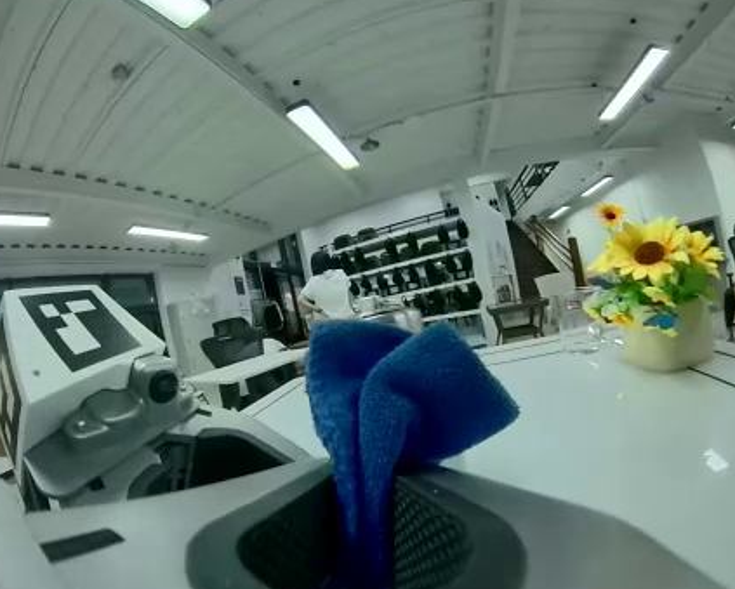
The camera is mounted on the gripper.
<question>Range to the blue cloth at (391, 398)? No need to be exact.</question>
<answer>0.1 m</answer>
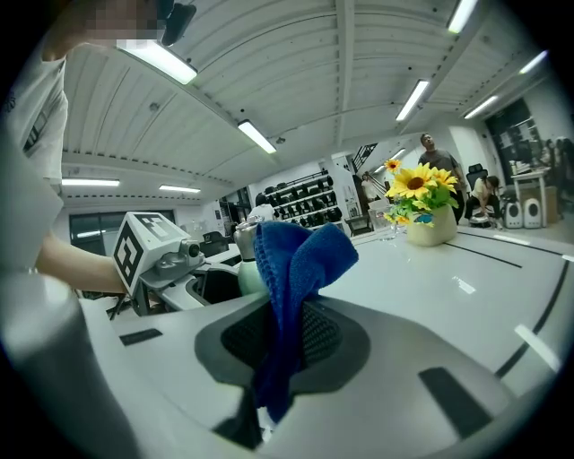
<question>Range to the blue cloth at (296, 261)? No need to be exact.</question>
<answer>0.1 m</answer>
